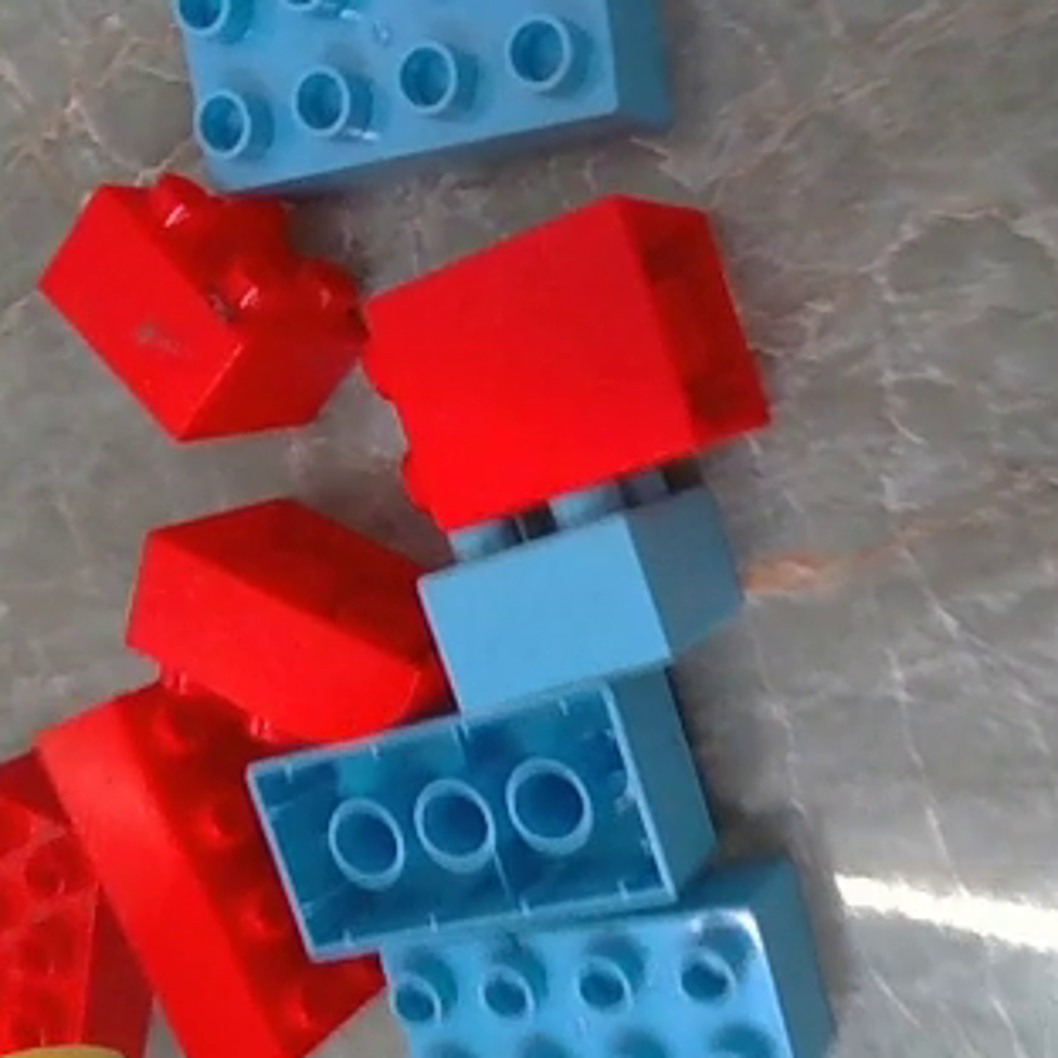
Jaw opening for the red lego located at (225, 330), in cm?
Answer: 4.3 cm
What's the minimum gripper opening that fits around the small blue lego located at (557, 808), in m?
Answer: 0.031 m
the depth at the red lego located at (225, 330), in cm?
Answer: 17.7 cm
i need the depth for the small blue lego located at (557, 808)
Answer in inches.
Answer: 7.5 in
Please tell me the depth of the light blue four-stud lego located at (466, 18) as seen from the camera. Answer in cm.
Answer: 17.0 cm
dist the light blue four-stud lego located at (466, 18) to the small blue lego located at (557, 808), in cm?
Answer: 10.7 cm
